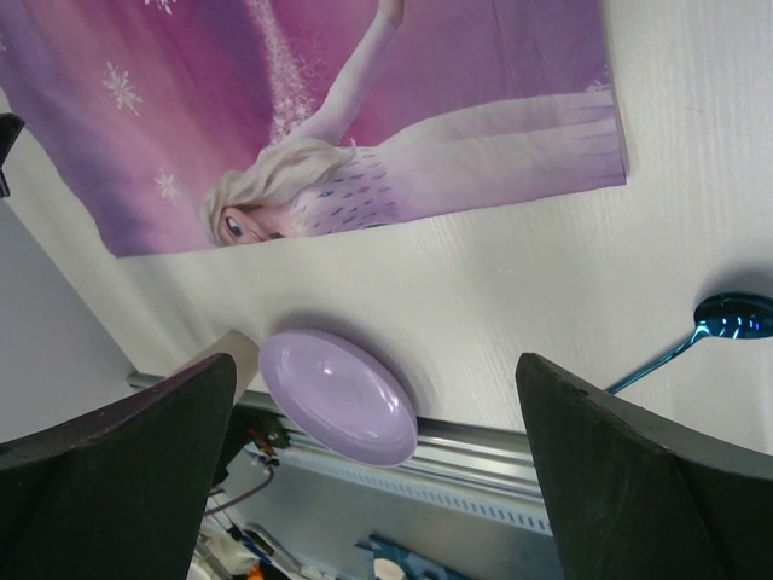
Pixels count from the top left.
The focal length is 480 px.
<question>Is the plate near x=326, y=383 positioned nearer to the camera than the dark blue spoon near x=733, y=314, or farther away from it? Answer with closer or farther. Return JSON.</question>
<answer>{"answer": "farther"}</answer>
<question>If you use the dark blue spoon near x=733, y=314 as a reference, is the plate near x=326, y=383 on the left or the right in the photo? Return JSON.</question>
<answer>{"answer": "left"}</answer>
